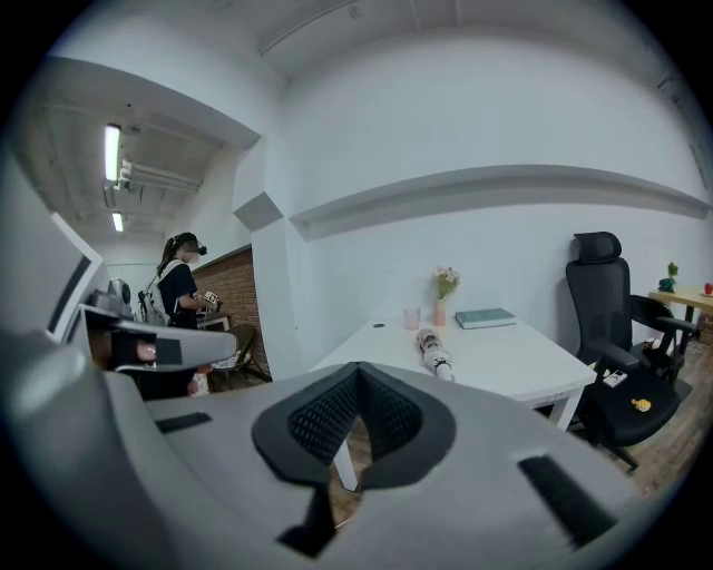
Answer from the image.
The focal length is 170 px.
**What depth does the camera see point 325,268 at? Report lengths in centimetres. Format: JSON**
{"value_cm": 112.0}

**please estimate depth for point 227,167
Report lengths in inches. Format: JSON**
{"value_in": 59.2}

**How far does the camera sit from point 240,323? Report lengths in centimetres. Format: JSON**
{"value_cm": 166.2}

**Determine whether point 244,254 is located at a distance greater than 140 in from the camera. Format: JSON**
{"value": false}

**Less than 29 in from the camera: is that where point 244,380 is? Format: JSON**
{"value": false}

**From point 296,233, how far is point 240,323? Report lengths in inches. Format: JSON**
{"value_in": 53.0}

